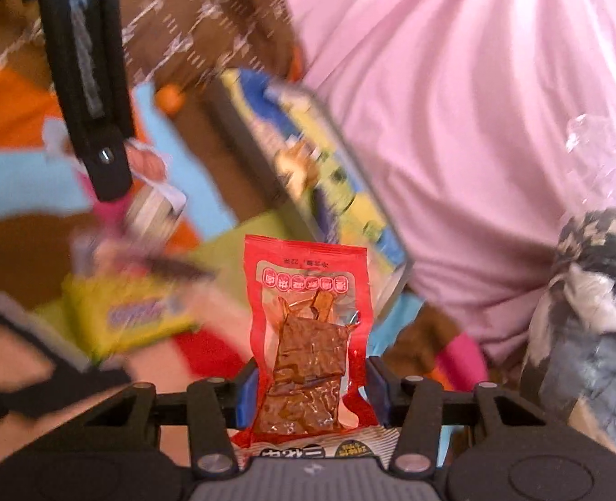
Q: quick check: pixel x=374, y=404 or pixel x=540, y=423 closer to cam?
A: pixel x=540, y=423
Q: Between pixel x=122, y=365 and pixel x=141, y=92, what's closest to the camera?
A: pixel x=122, y=365
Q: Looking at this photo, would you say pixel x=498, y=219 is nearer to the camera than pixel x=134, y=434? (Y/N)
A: N
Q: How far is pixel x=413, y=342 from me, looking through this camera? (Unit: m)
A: 0.385
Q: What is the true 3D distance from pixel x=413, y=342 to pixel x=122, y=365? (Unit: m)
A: 0.322
